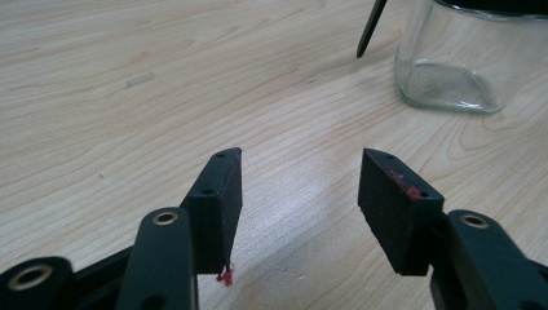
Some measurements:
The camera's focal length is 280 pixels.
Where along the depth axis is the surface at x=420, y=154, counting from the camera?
6.6 in
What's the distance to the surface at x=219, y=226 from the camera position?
2.8 in
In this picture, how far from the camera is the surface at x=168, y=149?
6.6 in
